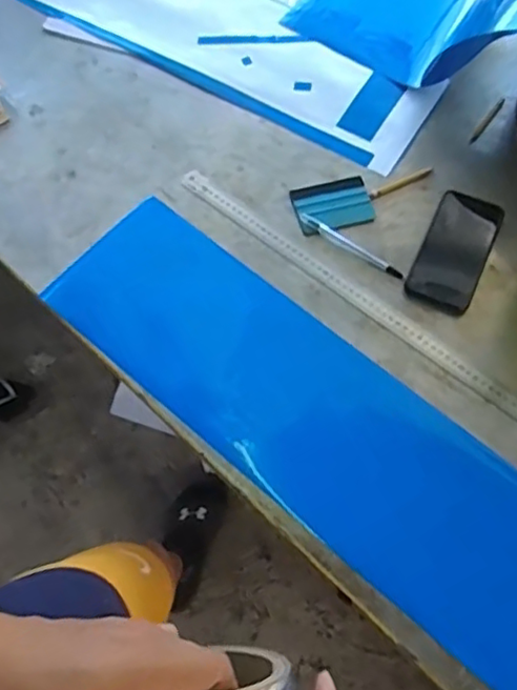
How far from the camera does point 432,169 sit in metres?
0.884

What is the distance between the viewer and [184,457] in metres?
1.458

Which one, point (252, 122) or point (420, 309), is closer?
point (420, 309)

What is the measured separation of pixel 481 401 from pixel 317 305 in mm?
219

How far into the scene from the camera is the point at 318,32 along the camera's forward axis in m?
0.994

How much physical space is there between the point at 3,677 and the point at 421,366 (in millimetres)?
566

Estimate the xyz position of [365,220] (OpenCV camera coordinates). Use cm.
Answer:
(13.7, -15.9, 84.8)

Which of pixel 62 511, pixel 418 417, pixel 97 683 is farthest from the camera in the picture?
pixel 62 511

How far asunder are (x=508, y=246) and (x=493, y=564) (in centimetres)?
38.7

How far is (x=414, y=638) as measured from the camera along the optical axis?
0.630 metres

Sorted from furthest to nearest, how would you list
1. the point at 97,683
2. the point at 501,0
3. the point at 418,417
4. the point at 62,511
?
the point at 62,511, the point at 501,0, the point at 418,417, the point at 97,683

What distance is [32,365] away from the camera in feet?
4.996

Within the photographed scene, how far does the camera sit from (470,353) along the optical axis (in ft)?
2.541

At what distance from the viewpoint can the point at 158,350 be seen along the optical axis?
0.823m

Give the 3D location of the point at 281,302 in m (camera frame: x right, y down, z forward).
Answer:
(0.028, -0.052, 0.806)

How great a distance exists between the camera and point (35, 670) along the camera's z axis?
0.304 metres

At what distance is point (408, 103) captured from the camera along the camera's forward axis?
36.36 inches

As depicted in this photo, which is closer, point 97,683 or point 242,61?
point 97,683

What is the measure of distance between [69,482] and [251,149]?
878 millimetres

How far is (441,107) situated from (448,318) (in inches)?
12.77

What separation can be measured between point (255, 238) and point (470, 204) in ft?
0.945

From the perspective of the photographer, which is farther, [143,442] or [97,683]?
[143,442]

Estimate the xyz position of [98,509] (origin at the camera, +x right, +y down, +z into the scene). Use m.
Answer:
(-0.347, 0.356, 1.409)
